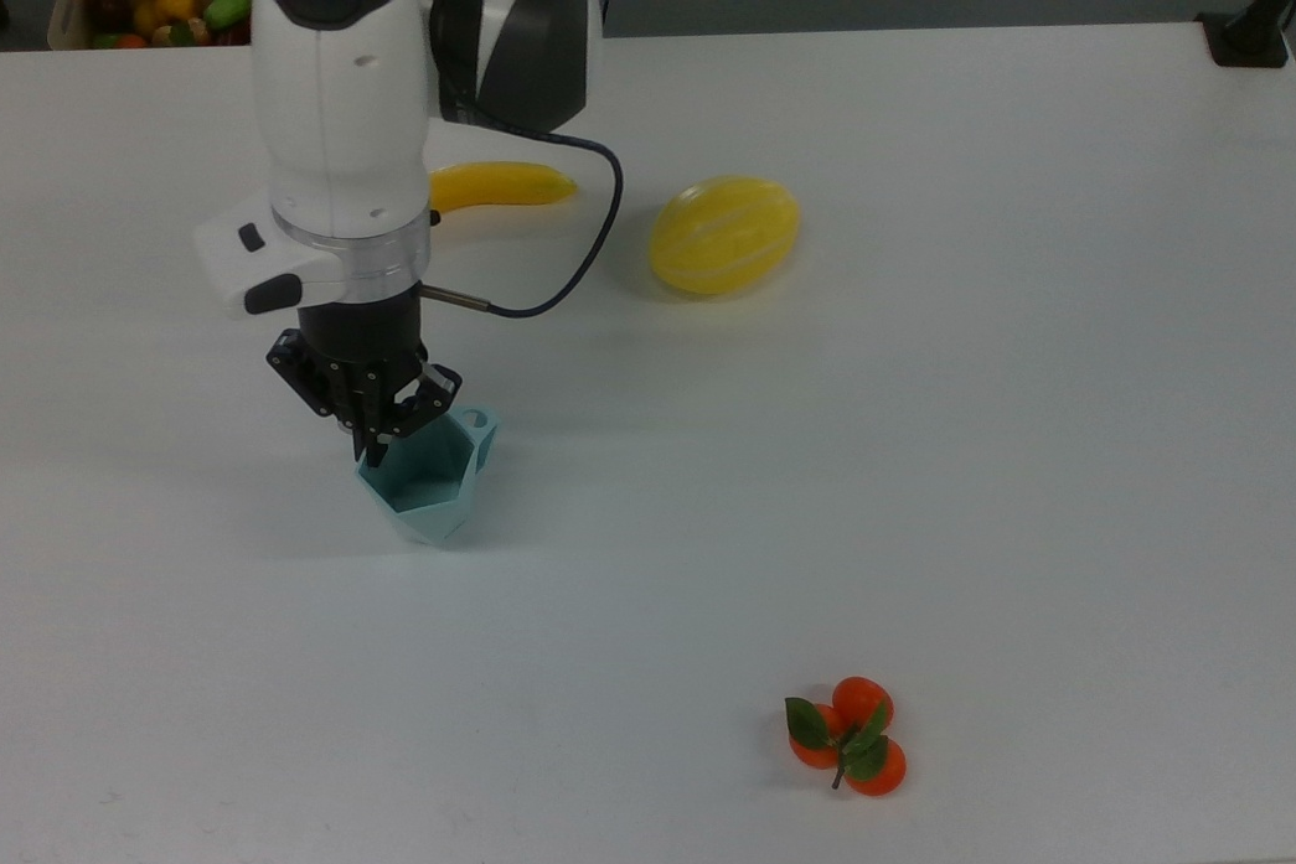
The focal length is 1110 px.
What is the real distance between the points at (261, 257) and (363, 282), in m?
0.056
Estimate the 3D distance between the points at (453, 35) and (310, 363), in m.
0.249
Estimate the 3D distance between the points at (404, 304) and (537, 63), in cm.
15.8
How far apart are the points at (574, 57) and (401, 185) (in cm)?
11.9
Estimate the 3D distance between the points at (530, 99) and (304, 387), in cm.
25.4
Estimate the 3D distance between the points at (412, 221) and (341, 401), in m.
0.169
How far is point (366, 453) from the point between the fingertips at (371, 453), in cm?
0.7
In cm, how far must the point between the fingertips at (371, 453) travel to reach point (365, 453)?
0.7
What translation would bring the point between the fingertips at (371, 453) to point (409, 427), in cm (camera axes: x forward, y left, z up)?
-5.5, -3.6, 1.8
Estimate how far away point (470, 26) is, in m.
0.591
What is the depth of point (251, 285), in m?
0.592
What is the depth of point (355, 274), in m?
0.609
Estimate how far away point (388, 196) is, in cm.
58.4
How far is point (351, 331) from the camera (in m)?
0.651
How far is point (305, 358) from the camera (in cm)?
73.0
